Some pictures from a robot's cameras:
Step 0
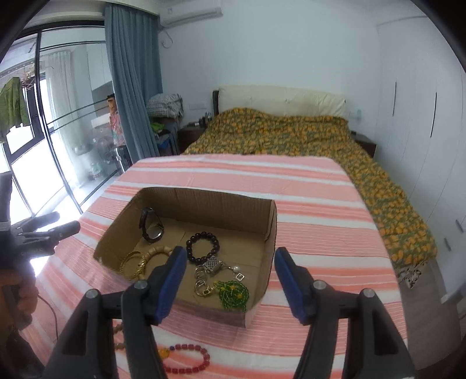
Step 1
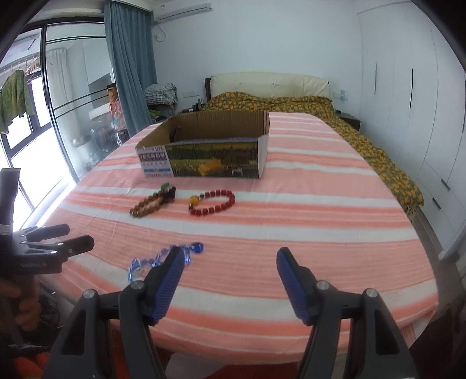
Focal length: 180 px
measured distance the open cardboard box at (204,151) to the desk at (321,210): 23.5 centimetres
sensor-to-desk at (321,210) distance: 26.8 centimetres
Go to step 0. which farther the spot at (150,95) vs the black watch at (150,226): the spot at (150,95)
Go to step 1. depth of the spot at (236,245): 23.6 centimetres
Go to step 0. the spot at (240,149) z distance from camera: 152.1 centimetres
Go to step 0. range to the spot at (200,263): 31.4 centimetres
